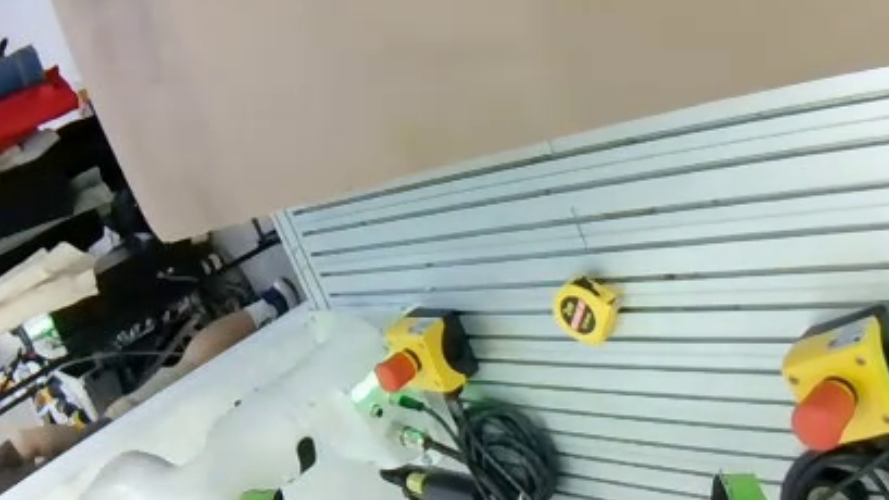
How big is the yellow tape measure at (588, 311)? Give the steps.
True span ~ 6.0 cm
Edge pixels: (556, 295), (613, 324)
Span in the image = sqrt((613 - 556)**2 + (324 - 295)**2) = 64 px
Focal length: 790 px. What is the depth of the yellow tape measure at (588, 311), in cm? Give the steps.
Depth = focal length * true span / span in the image = 790 * 6.0 / 64 = 74.1 cm
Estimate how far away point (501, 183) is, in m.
0.731
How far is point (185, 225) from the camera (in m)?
0.912
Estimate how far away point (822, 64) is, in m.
0.343
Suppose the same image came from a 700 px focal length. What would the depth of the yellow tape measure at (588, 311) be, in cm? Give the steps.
Depth = focal length * true span / span in the image = 700 * 6.0 / 64 = 65.6 cm
